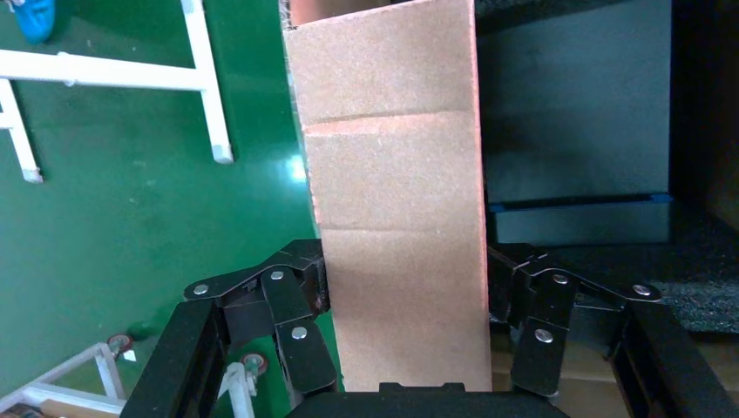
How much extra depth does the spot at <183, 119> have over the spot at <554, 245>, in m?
around 0.975 m
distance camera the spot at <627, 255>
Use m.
around 0.349 m
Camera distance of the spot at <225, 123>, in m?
around 1.315 m
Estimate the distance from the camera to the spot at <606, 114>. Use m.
around 0.361 m
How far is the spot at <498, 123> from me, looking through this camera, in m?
around 0.391 m
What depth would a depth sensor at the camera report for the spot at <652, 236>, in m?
around 0.359 m
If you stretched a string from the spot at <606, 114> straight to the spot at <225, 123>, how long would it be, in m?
around 1.222 m
